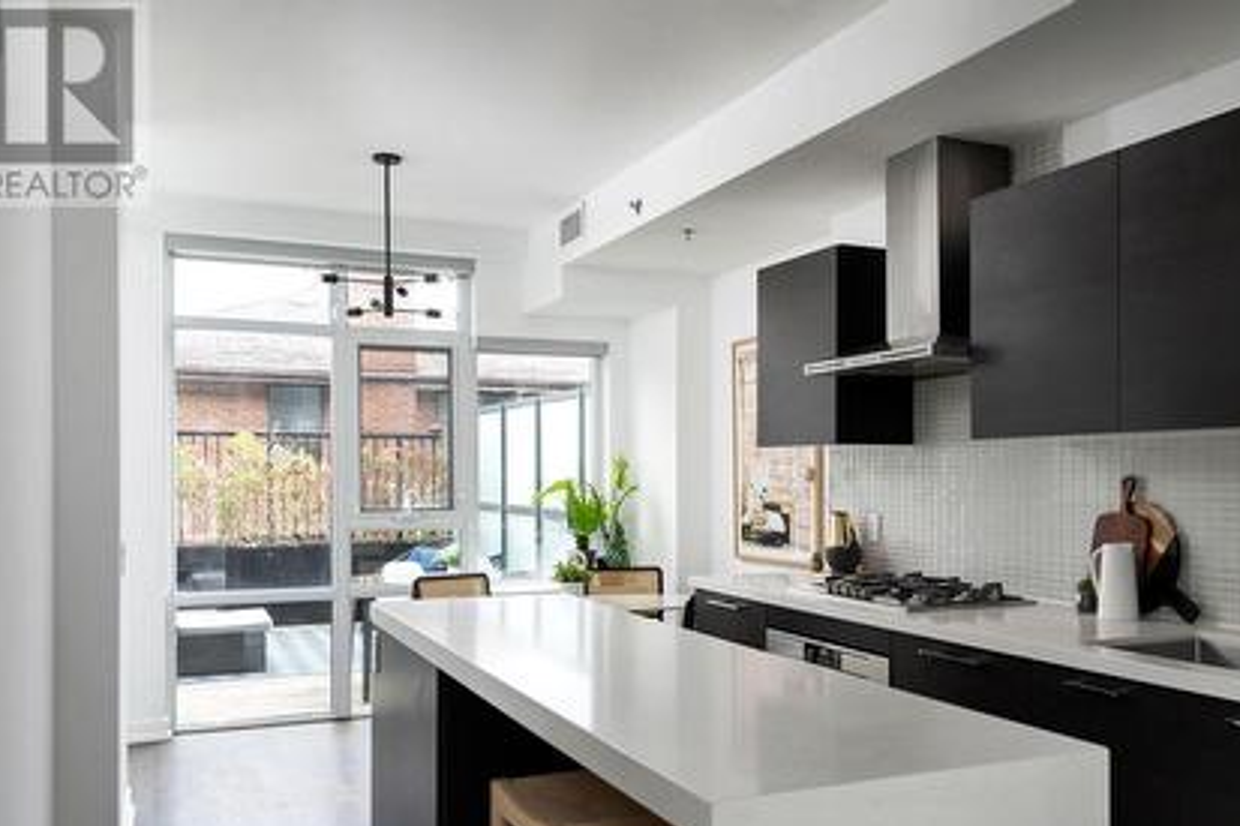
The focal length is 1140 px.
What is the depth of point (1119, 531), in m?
3.719
